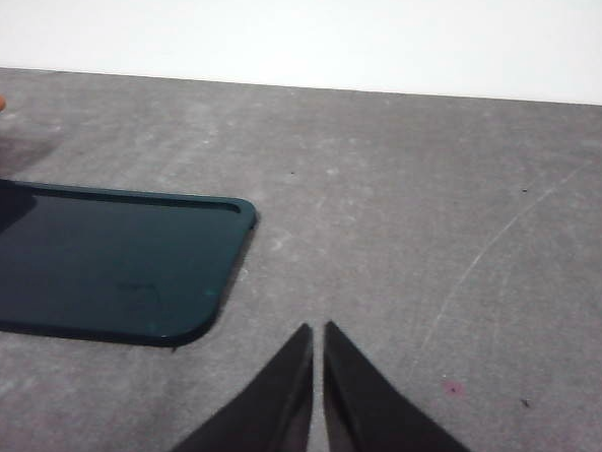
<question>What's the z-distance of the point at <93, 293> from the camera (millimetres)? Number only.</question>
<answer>301</answer>
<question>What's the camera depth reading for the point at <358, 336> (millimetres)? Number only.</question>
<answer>275</answer>
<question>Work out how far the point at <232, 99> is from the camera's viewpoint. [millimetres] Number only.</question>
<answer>639</answer>
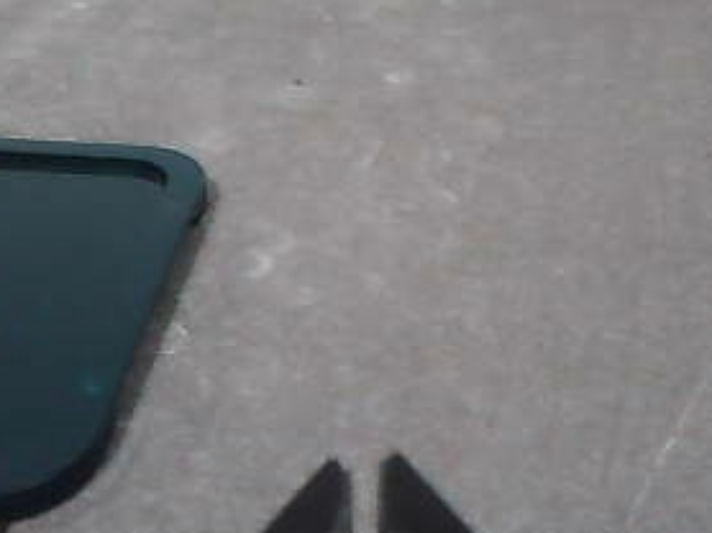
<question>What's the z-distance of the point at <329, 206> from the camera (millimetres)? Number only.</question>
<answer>379</answer>
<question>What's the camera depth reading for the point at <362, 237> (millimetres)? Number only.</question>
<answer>365</answer>
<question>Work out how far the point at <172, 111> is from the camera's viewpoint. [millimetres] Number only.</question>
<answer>430</answer>
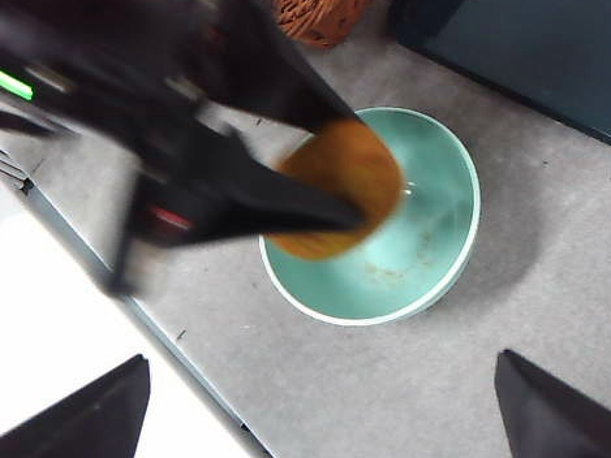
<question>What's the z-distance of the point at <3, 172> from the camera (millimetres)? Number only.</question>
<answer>536</answer>
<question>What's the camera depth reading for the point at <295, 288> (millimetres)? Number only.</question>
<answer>318</answer>
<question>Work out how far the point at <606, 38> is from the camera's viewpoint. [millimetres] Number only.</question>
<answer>330</answer>
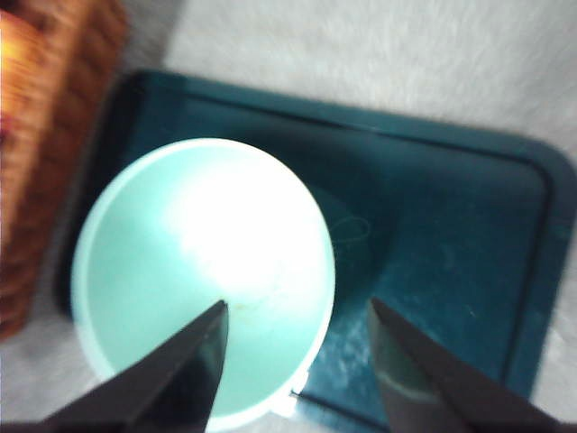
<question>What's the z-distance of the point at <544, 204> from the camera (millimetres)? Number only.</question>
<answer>187</answer>
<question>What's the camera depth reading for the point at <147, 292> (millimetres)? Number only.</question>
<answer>210</answer>
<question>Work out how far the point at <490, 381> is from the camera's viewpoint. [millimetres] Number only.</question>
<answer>78</answer>
